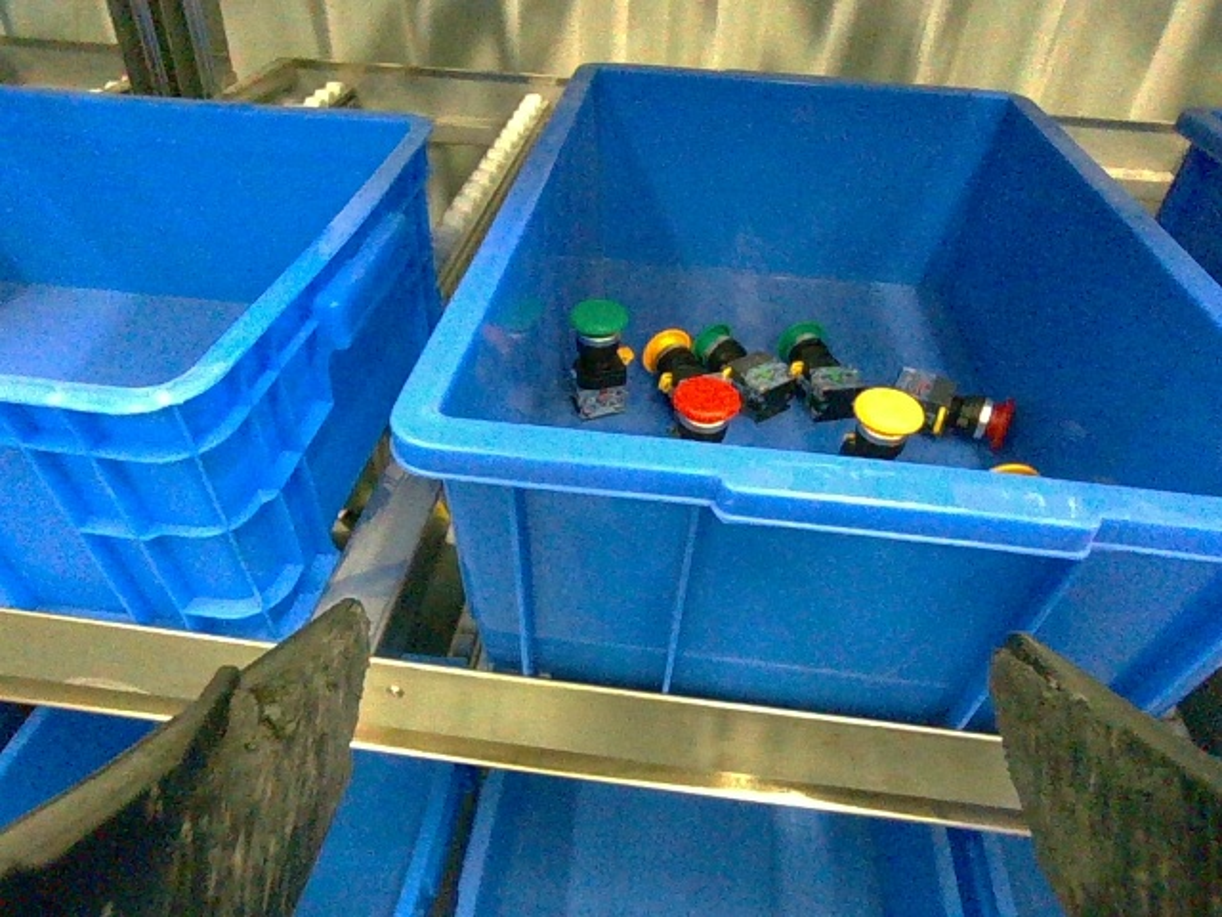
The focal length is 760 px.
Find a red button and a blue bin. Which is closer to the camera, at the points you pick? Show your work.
Red button: at (707, 400), depth ≈ 50.1 cm
Blue bin: at (180, 449), depth ≈ 29.7 cm
Depths: 29.7 < 50.1
Closer to the camera: blue bin
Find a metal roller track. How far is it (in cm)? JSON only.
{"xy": [608, 717], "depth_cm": 33.4}
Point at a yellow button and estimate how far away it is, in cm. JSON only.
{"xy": [888, 411], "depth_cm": 48.3}
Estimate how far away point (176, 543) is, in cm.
34.0
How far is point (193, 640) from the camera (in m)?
0.345
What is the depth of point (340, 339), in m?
0.384
